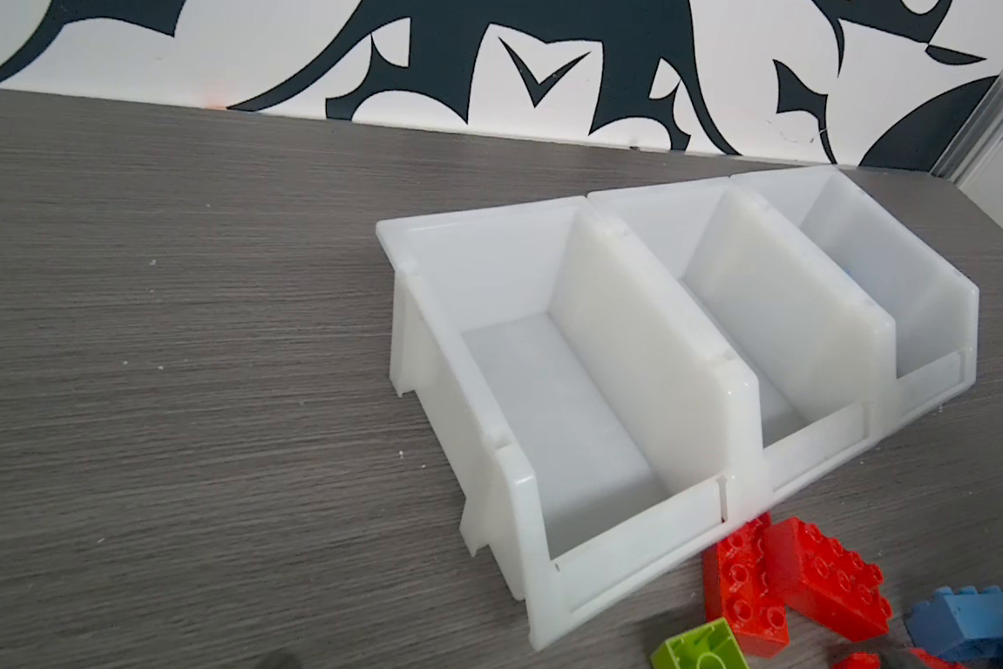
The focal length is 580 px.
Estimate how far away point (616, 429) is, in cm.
33.3
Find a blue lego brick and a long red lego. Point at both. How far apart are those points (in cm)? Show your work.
Blue lego brick: at (971, 624), depth ≈ 28.1 cm
Long red lego: at (825, 583), depth ≈ 27.7 cm
Offset in the image plane ≈ 7.4 cm
Depth offset = 28.1 - 27.7 = 0.4 cm
Distance = sqrt(offset in the image plane^2 + depth offset^2) = sqrt(7.4^2 + 0.4^2) = 7.4 cm
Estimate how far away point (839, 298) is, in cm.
34.2
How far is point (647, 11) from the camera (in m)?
0.53
